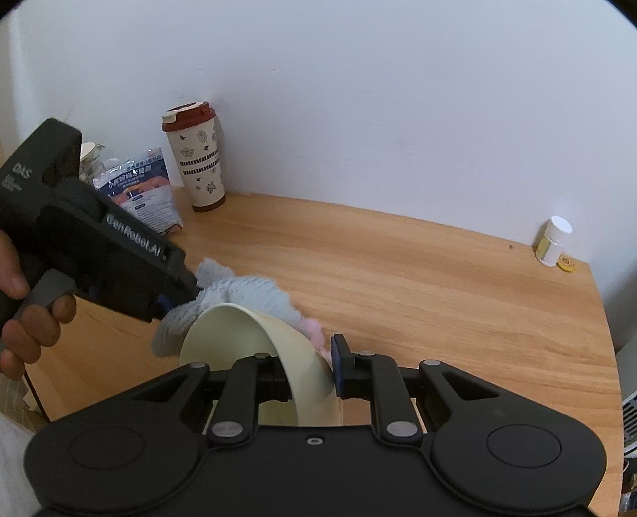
The surface at x=559, y=212 nearer to the lens than the surface at x=95, y=181?
Yes.
Estimate, in the real 3D scene, the distance from the surface at x=155, y=168 to the surface at x=425, y=282. [cm]
43.4
Which is closer to the camera if you compare the surface at x=133, y=493 and the surface at x=334, y=321?
surface at x=133, y=493
Judging by depth only, is the surface at x=425, y=282 nearer to the viewer than the surface at x=155, y=168?
Yes.
